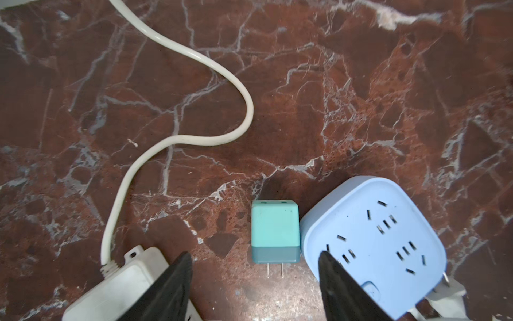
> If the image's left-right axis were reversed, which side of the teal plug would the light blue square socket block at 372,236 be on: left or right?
left
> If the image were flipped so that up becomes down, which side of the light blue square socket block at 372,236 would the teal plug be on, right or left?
left
